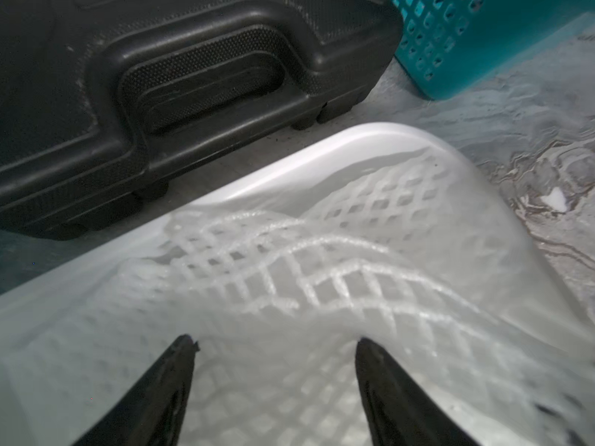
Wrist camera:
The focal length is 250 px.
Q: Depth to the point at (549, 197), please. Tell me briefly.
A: Looks like 21 centimeters.
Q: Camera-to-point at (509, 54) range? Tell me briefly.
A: Maybe 16 centimeters.
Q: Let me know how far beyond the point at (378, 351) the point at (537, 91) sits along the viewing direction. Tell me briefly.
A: Just about 15 centimeters.
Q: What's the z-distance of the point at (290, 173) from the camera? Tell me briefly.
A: Looks like 11 centimeters.
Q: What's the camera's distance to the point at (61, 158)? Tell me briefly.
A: The point at (61, 158) sits about 9 centimeters away.
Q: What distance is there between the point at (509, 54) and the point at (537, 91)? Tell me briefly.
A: My estimate is 12 centimeters.
